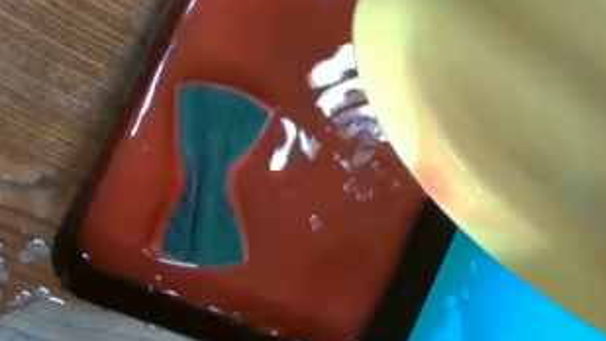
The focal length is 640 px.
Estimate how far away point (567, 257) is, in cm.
24.3
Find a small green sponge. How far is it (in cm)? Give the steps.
Pixel: (222, 116)
Endpoints: (202, 266), (225, 89)
Size in the image = √((225 - 202)² + (266 - 89)²) = 178 px
Physical size ≈ 9.7 cm
Distance from the camera = focal length · physical size / size in the image = 640 · 9.7 / 178 = 34.9 cm
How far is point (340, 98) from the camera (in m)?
0.36
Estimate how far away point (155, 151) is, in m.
0.34
